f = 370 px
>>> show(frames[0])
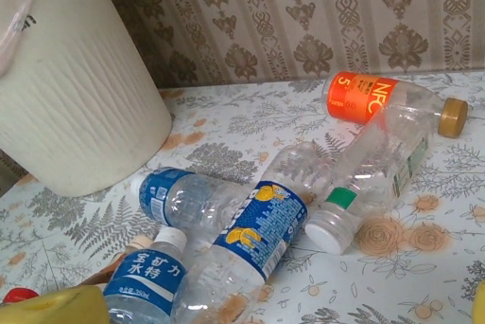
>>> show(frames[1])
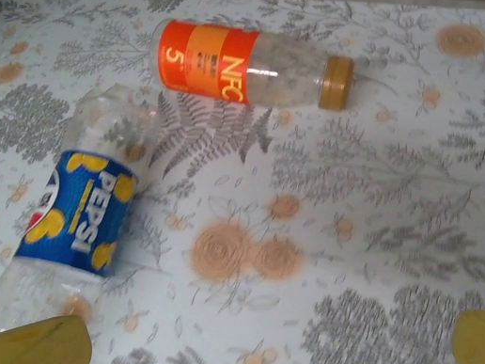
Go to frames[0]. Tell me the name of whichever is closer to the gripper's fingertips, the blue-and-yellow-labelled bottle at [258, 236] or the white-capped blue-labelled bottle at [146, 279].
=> The blue-and-yellow-labelled bottle
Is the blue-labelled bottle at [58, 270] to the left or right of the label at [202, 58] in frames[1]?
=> Left
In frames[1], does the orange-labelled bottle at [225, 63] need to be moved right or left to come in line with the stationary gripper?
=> Right
